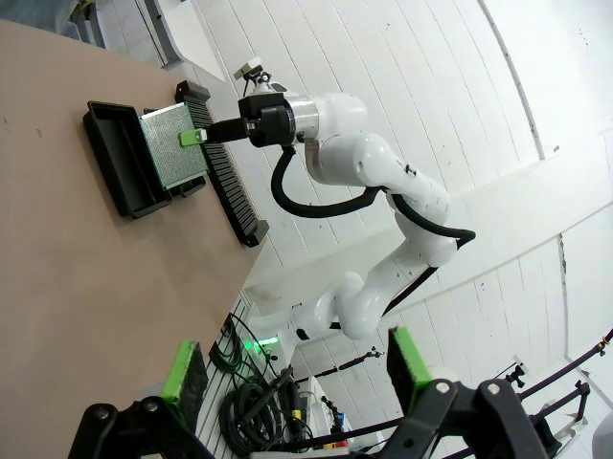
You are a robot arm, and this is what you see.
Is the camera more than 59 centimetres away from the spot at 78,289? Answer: No
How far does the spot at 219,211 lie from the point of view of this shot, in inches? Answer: 33.2 inches
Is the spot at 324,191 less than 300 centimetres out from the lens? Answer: Yes
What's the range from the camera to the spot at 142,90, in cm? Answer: 64.1 centimetres
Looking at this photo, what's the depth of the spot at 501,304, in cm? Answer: 219.2 centimetres
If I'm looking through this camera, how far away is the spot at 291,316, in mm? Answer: 1047 millimetres
